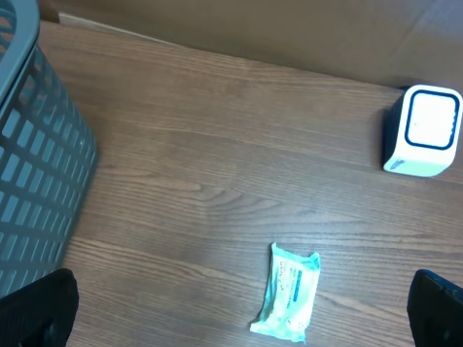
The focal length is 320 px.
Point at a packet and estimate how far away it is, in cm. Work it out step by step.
Position in the image: (282, 322)
Endpoints: (267, 288), (313, 299)
Size in the image = √((313 - 267)² + (299 - 288)²) = 47 px
Actual size ≈ 6.6 cm
Distance = focal length · actual size / size in the image = 320 · 6.6 / 47 = 44.9 cm
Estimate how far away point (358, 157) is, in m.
0.531
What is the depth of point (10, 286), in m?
0.340
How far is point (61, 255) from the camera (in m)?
0.460
